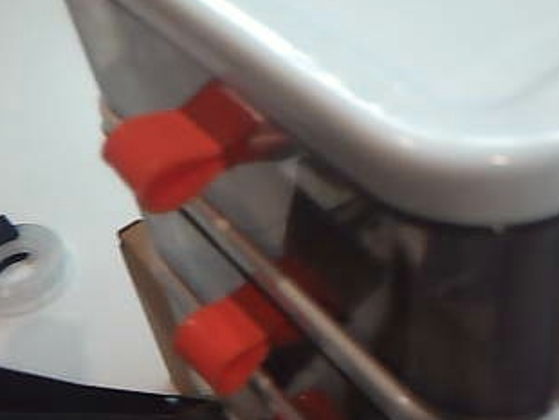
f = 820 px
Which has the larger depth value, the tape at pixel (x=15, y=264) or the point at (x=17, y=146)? point at (x=17, y=146)
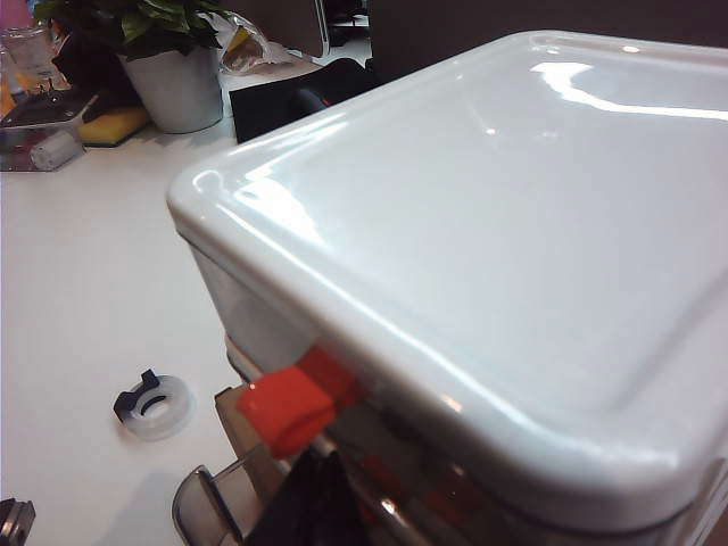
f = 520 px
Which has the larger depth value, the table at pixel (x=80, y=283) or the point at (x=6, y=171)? point at (x=6, y=171)
